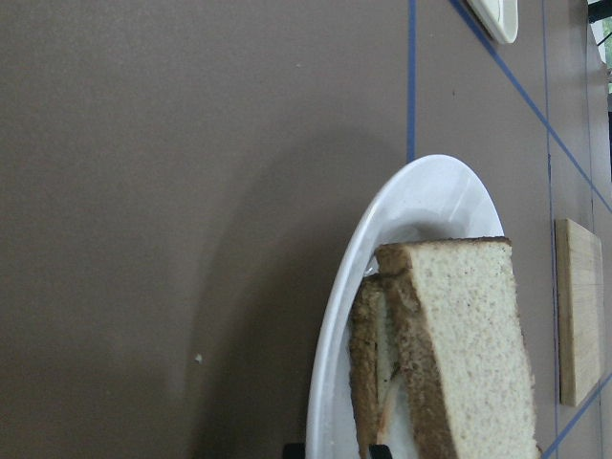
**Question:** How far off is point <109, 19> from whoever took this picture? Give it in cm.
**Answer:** 12.5 cm

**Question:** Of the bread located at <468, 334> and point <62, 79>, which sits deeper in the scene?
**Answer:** The bread located at <468, 334>

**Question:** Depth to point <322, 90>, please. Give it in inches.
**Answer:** 7.9 in

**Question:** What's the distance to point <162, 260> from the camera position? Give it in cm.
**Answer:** 13.4 cm

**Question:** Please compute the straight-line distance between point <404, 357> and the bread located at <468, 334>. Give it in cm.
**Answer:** 3.7 cm

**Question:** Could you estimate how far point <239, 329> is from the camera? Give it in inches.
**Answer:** 6.2 in

